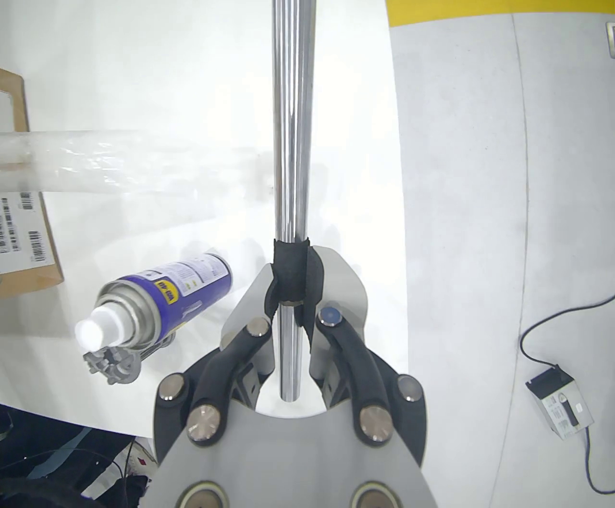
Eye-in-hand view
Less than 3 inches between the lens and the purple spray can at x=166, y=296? Nope.
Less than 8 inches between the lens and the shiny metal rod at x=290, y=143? Yep.
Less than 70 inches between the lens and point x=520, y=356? Yep.
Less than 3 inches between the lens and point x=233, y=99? Nope.
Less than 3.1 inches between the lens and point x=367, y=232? Nope.
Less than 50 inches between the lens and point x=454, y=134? Yep.
